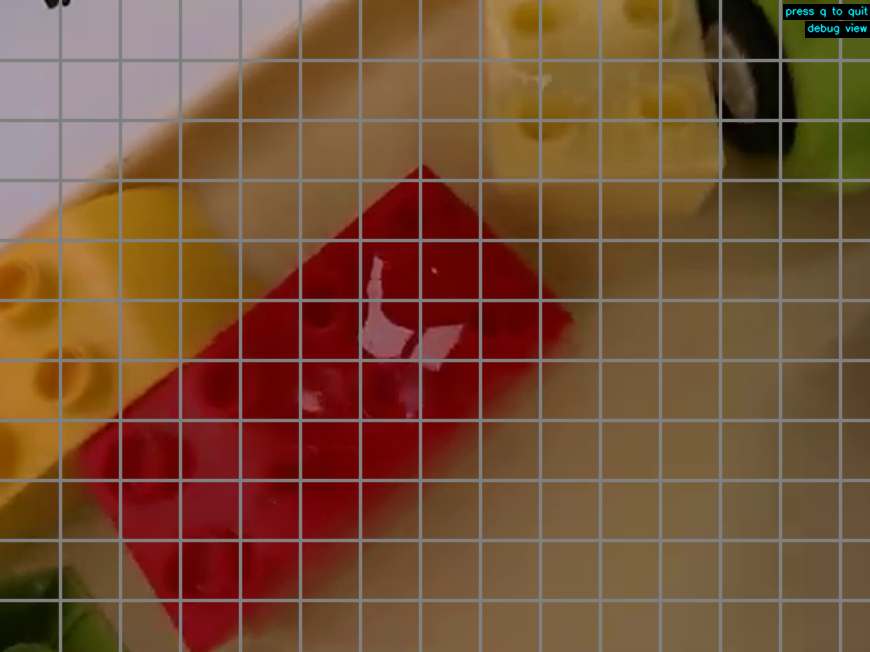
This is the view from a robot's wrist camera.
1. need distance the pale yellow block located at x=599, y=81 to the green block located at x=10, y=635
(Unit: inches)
5
